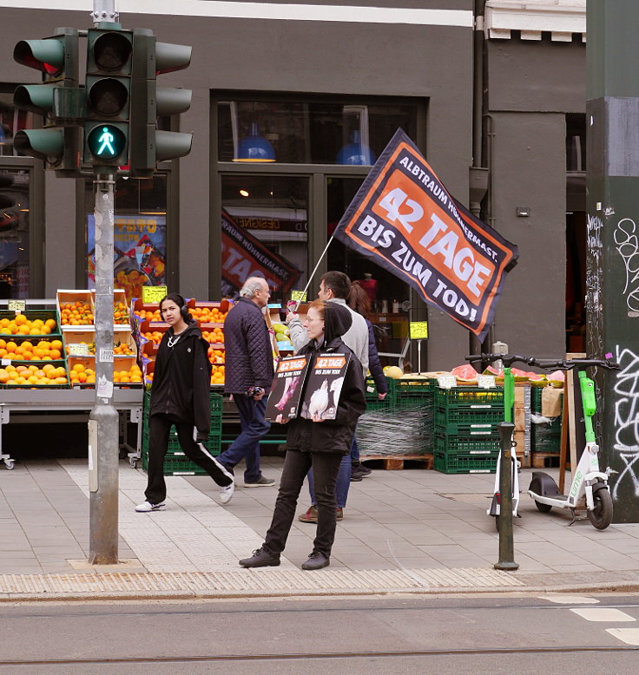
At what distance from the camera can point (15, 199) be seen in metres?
14.7

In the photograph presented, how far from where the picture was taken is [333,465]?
828 cm

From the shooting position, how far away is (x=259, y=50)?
15.0m

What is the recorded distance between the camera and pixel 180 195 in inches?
587

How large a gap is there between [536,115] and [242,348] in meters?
6.46

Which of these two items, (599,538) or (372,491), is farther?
(372,491)

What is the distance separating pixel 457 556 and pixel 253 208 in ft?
24.7

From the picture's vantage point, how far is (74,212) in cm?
1463

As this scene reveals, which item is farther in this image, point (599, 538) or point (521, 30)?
point (521, 30)

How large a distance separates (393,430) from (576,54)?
20.2 feet

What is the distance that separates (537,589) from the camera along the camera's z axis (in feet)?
25.9

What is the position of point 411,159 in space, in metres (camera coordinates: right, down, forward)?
(0.91, -1.75, 11.62)

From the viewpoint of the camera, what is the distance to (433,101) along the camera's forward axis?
50.8ft

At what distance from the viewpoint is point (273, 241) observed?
1534cm

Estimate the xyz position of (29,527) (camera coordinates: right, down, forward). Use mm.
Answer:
(-2321, 1516, 9484)

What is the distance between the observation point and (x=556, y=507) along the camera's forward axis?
1066 cm

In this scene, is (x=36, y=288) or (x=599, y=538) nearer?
(x=599, y=538)

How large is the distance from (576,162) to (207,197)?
5.34 m

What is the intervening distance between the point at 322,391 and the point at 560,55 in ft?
30.5

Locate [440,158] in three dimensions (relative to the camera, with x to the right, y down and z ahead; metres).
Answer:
(1.58, -2.34, 15.52)

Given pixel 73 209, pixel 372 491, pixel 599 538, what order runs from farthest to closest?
pixel 73 209, pixel 372 491, pixel 599 538

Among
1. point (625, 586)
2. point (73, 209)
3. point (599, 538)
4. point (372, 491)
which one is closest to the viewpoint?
point (625, 586)

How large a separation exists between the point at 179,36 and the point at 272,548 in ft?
27.8
